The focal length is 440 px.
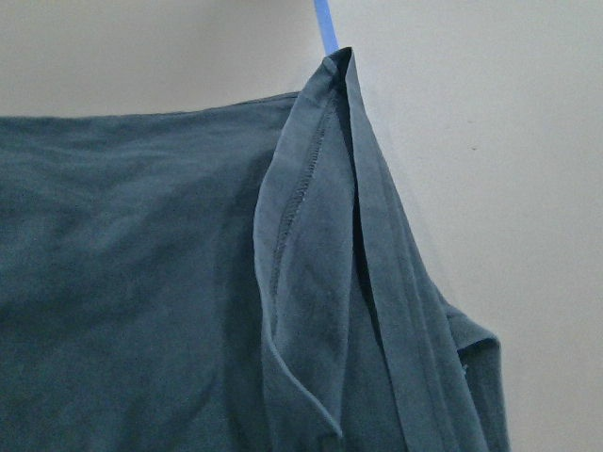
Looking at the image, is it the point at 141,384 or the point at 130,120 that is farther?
the point at 130,120

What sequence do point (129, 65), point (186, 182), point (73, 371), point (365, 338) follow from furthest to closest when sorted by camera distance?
1. point (129, 65)
2. point (186, 182)
3. point (365, 338)
4. point (73, 371)

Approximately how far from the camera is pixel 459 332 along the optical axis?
0.681ft

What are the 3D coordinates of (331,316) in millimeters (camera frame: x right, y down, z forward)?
(13, 42, 200)

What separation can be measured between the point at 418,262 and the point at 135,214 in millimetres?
142

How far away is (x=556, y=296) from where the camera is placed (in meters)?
0.236

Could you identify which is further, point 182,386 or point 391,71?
point 391,71

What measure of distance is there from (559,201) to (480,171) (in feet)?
0.166

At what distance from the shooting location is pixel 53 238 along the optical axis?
0.670ft

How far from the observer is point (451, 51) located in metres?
0.306

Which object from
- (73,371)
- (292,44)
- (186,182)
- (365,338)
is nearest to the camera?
(73,371)

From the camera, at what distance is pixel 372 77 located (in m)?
0.286

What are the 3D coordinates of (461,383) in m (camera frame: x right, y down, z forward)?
(0.071, 0.071, 0.194)

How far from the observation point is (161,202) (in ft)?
0.704

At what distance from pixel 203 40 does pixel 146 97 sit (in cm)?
5.7

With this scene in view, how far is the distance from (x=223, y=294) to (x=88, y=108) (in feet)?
0.484

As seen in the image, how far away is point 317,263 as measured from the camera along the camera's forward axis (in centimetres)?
20.9

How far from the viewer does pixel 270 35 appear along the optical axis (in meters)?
0.291

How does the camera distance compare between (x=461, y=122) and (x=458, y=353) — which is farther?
(x=461, y=122)

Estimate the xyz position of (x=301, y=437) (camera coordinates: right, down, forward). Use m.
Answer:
(-0.001, 0.075, 0.154)

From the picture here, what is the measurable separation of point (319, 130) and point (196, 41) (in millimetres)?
108

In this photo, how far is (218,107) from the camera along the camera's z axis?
254 millimetres

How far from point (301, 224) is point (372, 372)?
0.076 metres
